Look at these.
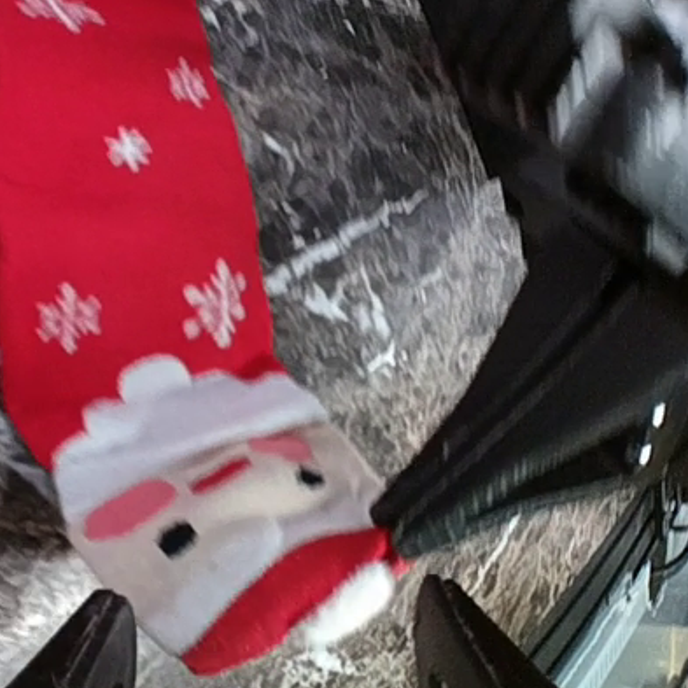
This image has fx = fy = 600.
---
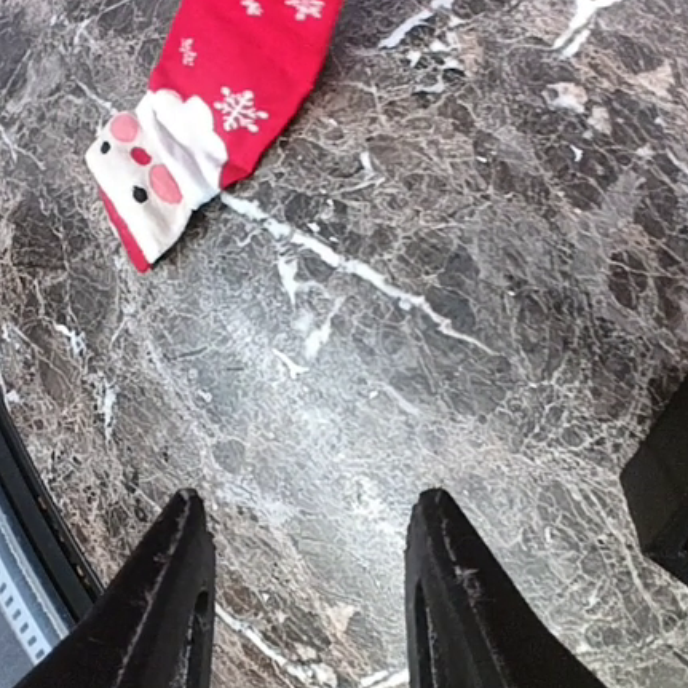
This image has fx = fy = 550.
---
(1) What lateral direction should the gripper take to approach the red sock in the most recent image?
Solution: left
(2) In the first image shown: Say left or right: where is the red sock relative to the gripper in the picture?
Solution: left
